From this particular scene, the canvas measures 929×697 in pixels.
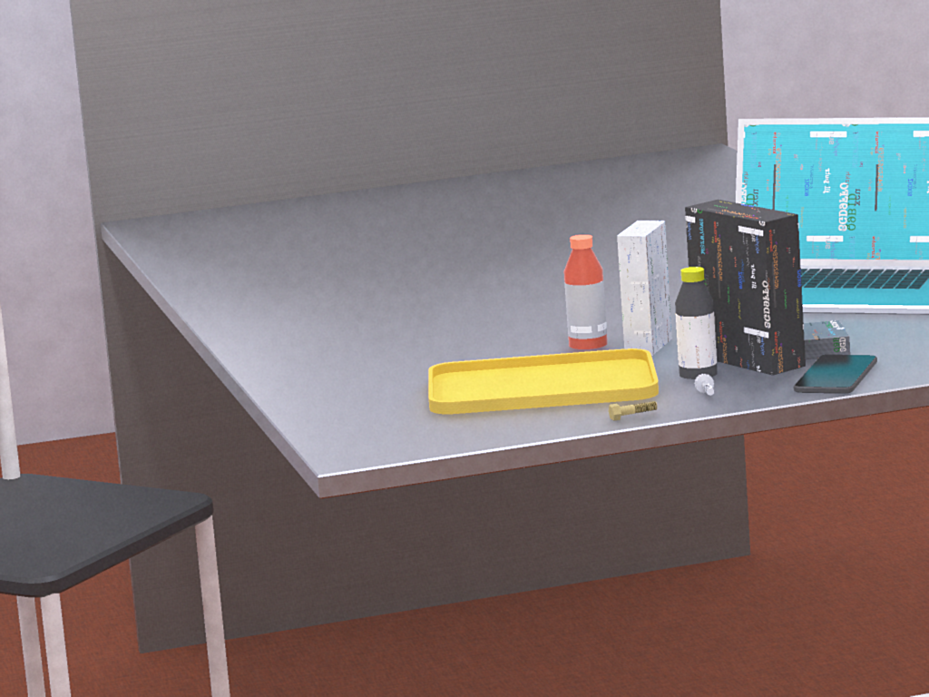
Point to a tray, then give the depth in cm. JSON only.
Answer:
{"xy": [542, 381], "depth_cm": 413.7}

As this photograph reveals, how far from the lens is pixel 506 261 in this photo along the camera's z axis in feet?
15.92

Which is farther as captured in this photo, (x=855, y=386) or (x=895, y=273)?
(x=895, y=273)

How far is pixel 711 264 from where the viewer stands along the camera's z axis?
4146mm

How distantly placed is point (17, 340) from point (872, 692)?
2.51 m

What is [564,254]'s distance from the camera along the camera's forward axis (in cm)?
487.2

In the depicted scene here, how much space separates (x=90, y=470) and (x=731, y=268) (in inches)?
113.50

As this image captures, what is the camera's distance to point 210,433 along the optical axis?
5514 mm

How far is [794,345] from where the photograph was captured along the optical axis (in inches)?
161.59

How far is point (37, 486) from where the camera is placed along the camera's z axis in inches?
196.77

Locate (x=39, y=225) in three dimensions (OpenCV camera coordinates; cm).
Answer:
(-93.2, -26.9, 687.1)

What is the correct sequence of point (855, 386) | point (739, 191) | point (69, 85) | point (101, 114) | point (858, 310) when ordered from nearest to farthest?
1. point (855, 386)
2. point (858, 310)
3. point (739, 191)
4. point (101, 114)
5. point (69, 85)

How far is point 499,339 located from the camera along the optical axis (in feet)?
14.38

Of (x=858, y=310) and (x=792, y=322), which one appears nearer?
(x=792, y=322)

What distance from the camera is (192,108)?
5377mm

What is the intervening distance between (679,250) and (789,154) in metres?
0.28

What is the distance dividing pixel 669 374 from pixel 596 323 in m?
0.19

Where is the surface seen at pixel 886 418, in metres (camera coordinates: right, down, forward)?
(0.897, 0.149, 6.656)
